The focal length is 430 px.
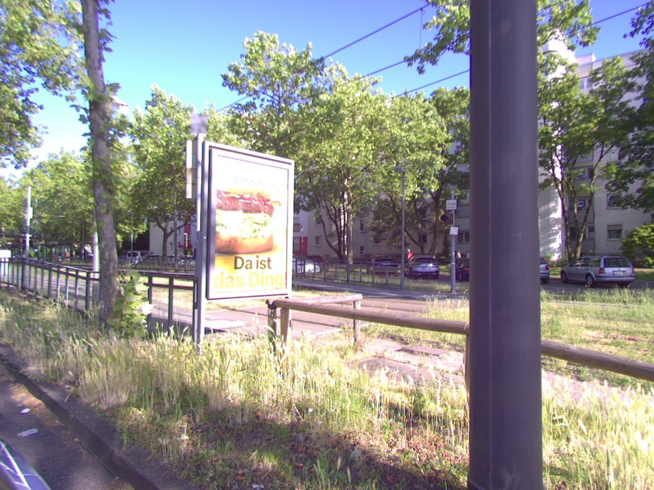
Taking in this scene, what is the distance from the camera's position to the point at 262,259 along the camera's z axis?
594 cm

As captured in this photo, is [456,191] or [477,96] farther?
[456,191]

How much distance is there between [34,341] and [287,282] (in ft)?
12.8

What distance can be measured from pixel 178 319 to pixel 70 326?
1.92 m

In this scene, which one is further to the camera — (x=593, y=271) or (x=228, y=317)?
(x=593, y=271)

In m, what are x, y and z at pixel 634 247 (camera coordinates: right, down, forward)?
(23.75, 0.19, 31.80)

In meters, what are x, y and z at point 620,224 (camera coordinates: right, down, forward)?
(25.79, -1.78, 36.33)

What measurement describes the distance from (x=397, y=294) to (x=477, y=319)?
6755mm

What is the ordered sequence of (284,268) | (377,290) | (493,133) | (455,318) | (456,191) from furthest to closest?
(456,191)
(377,290)
(455,318)
(284,268)
(493,133)

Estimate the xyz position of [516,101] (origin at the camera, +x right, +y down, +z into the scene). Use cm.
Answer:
(86, -63, 189)

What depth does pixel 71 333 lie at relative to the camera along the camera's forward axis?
7.44 metres

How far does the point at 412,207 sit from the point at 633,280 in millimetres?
22691

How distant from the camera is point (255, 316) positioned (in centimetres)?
968

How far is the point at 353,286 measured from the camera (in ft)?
57.5

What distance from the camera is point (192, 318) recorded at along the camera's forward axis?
30.4 feet

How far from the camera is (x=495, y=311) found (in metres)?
9.93

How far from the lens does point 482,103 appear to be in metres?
2.00

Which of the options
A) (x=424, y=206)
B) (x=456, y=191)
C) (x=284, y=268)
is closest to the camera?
(x=284, y=268)

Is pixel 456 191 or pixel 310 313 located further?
pixel 456 191

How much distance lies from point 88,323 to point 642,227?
124 ft

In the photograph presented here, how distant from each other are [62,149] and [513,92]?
5758 centimetres

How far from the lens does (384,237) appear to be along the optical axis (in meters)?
48.4

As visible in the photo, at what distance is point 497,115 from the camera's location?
6.32 feet
